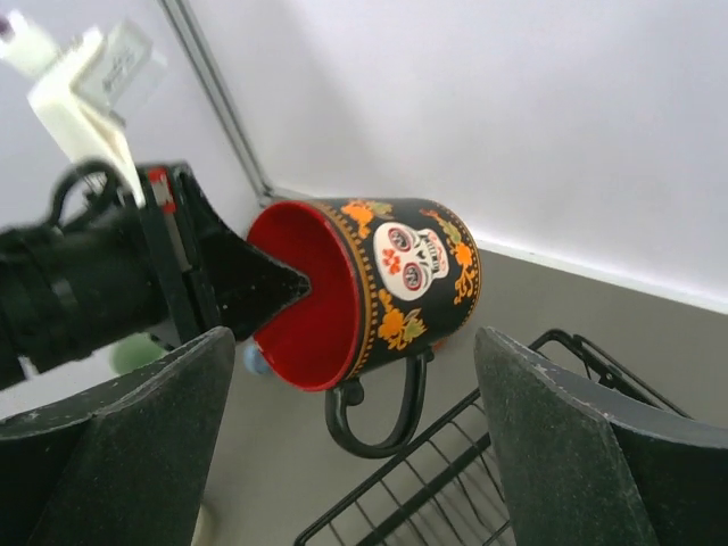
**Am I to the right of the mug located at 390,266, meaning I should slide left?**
No.

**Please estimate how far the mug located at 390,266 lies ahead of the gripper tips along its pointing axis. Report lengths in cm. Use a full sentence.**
Looking down the gripper's axis, the fingertips are behind the mug located at 390,266 by 6.6 centimetres.

